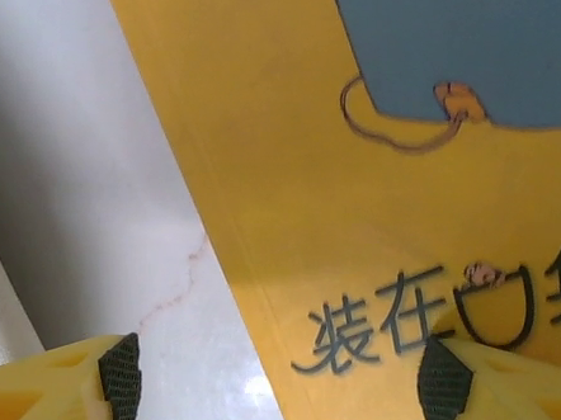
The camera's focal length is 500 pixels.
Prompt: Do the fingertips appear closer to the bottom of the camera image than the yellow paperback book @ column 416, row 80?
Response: Yes.

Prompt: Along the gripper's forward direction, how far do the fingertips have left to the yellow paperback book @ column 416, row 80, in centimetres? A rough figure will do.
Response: Close to 1 centimetre.

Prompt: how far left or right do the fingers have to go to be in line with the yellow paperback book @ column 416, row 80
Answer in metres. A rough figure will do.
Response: 0.02 metres right to line up with the yellow paperback book @ column 416, row 80.

